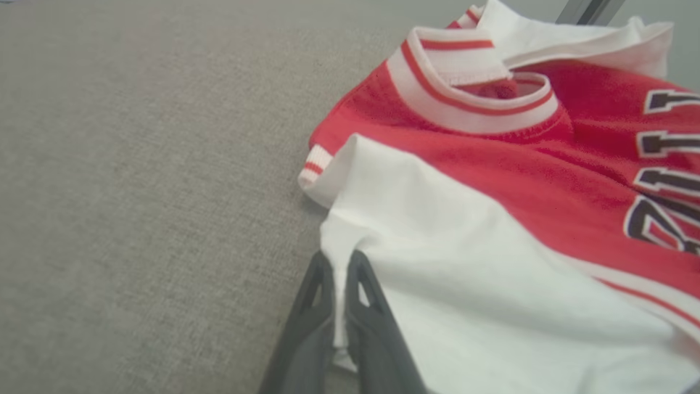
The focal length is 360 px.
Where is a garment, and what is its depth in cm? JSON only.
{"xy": [569, 209], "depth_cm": 15.4}
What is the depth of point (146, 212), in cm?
12.4
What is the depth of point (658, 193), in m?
0.16
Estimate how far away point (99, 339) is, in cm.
10.0
